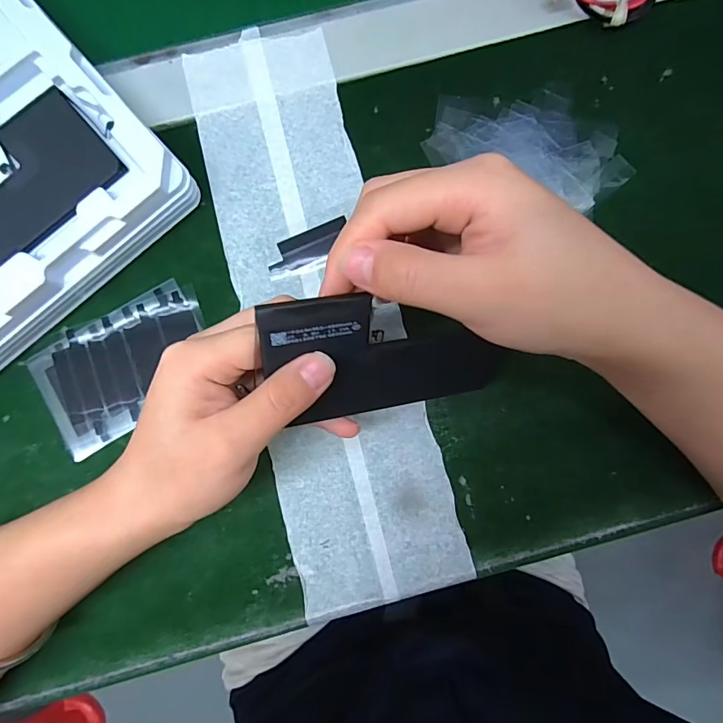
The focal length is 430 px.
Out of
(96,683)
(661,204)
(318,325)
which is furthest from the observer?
(661,204)

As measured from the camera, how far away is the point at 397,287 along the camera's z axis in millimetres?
138

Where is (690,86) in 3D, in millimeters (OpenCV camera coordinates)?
(200, -167, 263)

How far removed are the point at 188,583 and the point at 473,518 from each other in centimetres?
15.8

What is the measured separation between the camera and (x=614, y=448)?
0.792ft

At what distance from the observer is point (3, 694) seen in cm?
22.4

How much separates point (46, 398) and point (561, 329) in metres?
0.264

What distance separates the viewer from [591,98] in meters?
0.264

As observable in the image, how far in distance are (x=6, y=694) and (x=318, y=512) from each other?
7.27 inches

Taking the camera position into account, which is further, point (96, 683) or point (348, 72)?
point (348, 72)

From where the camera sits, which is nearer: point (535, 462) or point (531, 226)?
point (531, 226)

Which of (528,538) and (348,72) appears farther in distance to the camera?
(348,72)

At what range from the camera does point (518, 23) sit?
265mm

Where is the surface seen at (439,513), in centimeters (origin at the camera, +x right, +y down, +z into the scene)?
(4.3, 8.3, 23.7)

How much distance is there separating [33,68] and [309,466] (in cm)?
27.0

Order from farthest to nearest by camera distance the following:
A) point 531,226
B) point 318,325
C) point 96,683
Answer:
point 96,683
point 318,325
point 531,226

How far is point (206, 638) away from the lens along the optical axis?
230 millimetres

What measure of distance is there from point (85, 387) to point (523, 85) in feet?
1.037

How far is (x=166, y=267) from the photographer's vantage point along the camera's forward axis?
0.254m

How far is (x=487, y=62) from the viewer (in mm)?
264

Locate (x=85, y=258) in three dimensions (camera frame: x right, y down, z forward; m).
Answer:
(-0.149, -0.056, 0.233)

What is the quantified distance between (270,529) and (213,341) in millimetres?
120

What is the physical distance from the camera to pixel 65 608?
189 mm
